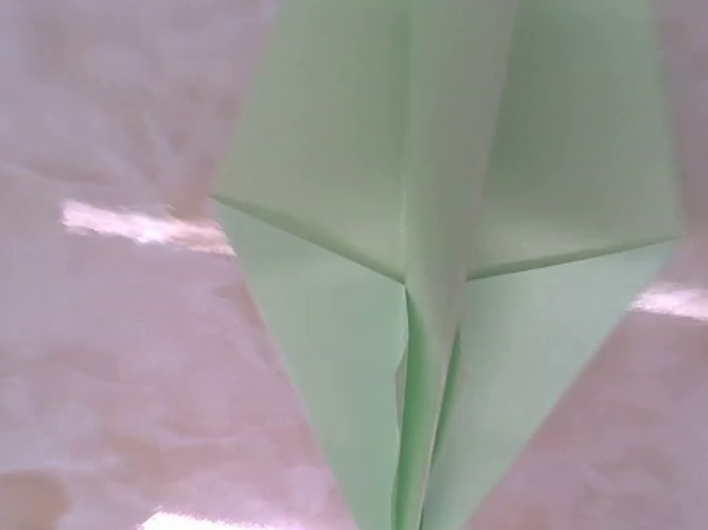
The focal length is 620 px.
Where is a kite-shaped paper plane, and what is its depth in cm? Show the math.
Position in the image: (443, 242)
Endpoints: (247, 286), (645, 286)
Size in pixels = 645 - 247 = 398 px
True size ≈ 10.5 cm
Depth = focal length × true size / size in pixels = 620 × 10.5 / 398 = 16.4 cm
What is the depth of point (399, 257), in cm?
16.0
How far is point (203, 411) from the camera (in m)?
0.176
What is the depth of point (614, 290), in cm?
15.9
